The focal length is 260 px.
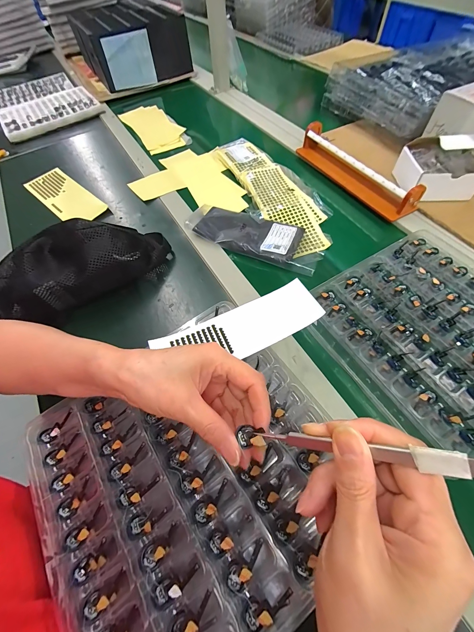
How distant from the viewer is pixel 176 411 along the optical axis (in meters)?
0.194

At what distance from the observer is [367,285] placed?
38.4 cm

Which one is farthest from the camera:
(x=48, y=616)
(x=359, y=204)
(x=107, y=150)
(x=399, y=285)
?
(x=107, y=150)

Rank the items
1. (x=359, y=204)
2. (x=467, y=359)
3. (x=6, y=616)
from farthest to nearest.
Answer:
1. (x=359, y=204)
2. (x=467, y=359)
3. (x=6, y=616)

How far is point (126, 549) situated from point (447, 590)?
21.9cm

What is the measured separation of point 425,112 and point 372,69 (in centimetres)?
28.2

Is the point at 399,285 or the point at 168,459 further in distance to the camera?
the point at 399,285

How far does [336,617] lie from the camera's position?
12.3 centimetres

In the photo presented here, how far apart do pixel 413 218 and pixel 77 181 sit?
726mm

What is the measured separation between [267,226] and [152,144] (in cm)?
48.7

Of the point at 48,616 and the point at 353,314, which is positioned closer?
the point at 48,616

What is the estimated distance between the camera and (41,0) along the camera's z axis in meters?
0.857

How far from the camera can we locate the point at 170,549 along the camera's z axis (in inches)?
8.79

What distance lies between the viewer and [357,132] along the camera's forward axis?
2.090 feet

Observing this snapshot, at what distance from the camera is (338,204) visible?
58.0 cm

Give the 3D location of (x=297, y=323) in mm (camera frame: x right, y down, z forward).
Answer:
(67, 7, 286)

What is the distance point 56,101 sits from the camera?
760mm

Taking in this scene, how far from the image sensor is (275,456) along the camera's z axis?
24.3cm

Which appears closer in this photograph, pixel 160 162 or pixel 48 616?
pixel 48 616

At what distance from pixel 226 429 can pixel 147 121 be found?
2.997ft

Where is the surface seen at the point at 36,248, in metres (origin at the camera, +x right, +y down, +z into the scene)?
(-0.286, -0.098, 0.363)

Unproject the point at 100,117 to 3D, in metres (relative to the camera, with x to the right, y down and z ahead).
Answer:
(-0.400, -0.583, 0.733)

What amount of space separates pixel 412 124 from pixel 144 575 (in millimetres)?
841
